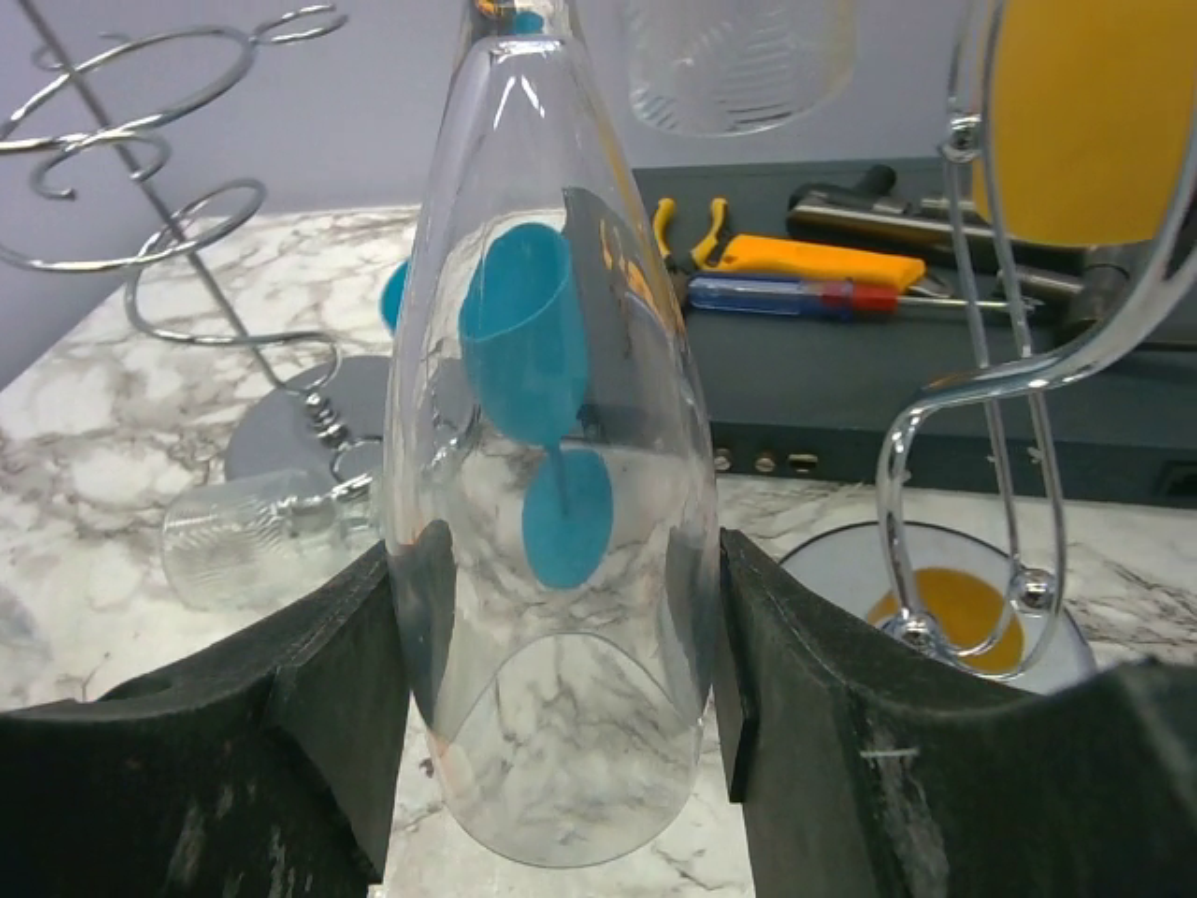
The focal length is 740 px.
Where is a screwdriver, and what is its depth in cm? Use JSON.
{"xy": [829, 300], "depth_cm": 42.1}
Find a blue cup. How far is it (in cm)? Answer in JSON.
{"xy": [533, 375], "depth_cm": 9.2}
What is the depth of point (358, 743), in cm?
10.5
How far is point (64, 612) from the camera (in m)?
0.434
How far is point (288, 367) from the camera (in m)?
0.569
